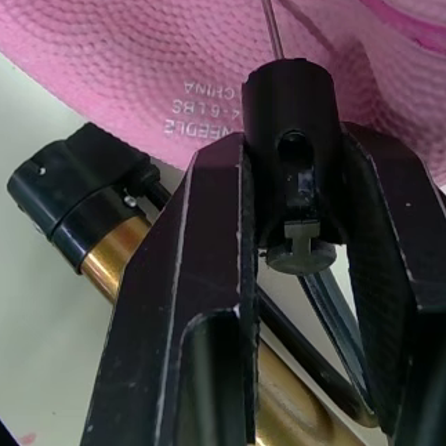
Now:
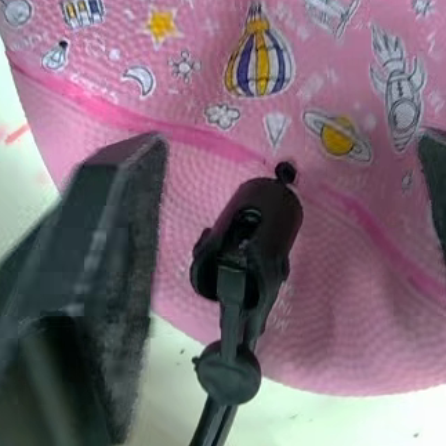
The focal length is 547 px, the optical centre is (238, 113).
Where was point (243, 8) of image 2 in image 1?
out of view
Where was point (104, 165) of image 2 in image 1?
on the gripper
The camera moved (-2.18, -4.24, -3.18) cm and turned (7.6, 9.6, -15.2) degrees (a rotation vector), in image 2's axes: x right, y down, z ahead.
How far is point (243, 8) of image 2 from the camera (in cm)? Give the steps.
Match in image 1: out of view, so can't triangulate
Depth by eye ~ 13.8 cm
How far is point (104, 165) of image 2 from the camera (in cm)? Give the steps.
Match in image 1: it moves with the camera, so can't triangulate
Depth by eye ~ 8.1 cm
